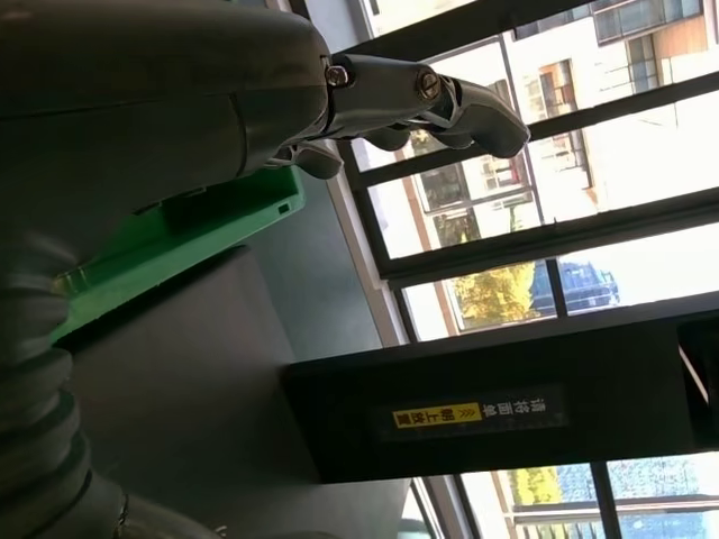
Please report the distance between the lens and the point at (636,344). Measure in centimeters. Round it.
roughly 40 centimeters
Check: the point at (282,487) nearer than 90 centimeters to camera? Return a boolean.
true
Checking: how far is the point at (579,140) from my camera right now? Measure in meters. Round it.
roughly 2.74 meters
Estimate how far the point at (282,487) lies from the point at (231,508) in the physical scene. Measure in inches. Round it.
roughly 3 inches
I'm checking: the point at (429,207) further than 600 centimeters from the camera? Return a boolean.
false
